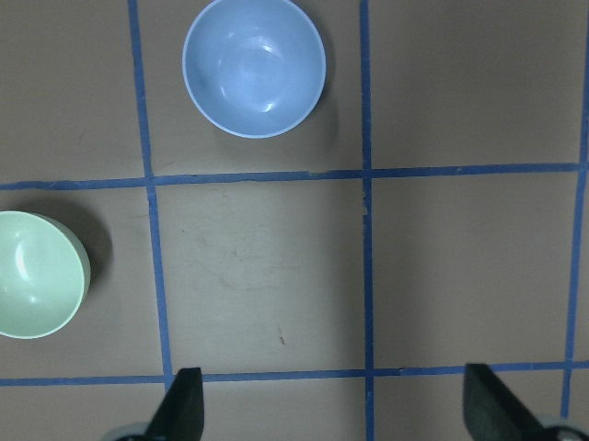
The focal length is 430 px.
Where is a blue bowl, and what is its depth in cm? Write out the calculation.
Location: (255, 67)
Endpoints: (182, 69), (326, 69)
Size in the image = 326 - 182 = 144 px
Physical size: about 13.6 cm
Depth = focal length * physical size / size in the image = 430 * 13.6 / 144 = 40.6 cm
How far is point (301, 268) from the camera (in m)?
0.494
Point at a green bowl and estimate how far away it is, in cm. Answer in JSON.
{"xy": [37, 273], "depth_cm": 48.8}
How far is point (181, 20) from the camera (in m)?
0.449
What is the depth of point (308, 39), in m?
0.411
